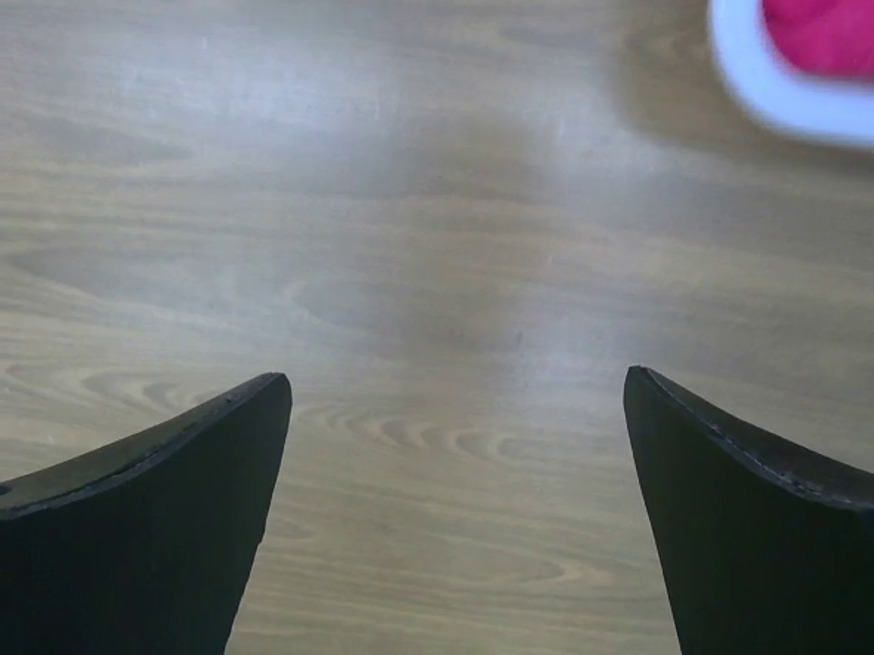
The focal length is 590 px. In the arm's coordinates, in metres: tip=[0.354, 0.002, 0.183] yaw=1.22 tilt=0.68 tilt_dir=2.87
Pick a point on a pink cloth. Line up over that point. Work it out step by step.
Pink cloth: pixel (852, 14)
Spot straight below the gripper: (486, 286)
Error right in the picture ≈ 0.149 m
Error up in the picture ≈ 0.115 m
Picture right, in the arm's axes = (cos(yaw), sin(yaw)) = (cos(1.22), sin(1.22)) = (0.344, 0.939)
Picture up, in the arm's axes = (-sin(yaw), cos(yaw)) = (-0.939, 0.344)
Move = error right × picture right + error up × picture up = 0.149 × (0.344, 0.939) + 0.115 × (-0.939, 0.344) = (-0.057, 0.179) m
New position = tip + move = (0.354, 0.002) + (-0.057, 0.179) = (0.297, 0.181) m
Length of the move = √((-0.057)² + 0.179²) = 0.188 m
Lined up to begin with (within 0.02 m)? 0.188 ≥ 0.02, so no
